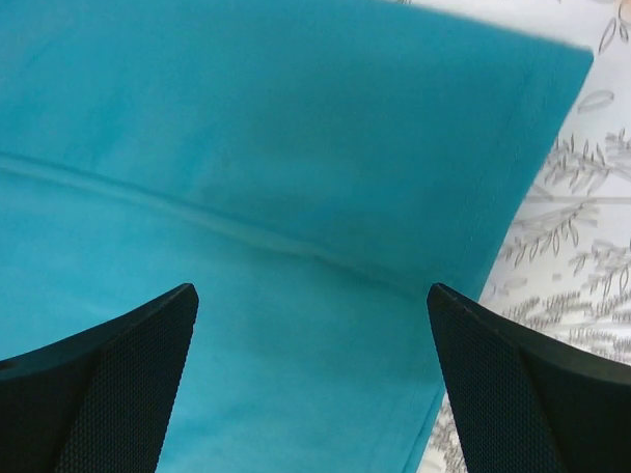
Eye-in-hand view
In three-dimensional space, how far apart are the surface at (378,327) and the surface at (46,299)? No need to be exact. Spell it out.
seven inches
Depth of the surface at (92,443) from the viewer? No need to be exact. Spell it out.
three inches
Depth ordering question: the surface at (378,327) in front of the surface at (186,378) relative to the camera? (Y/N)
Y
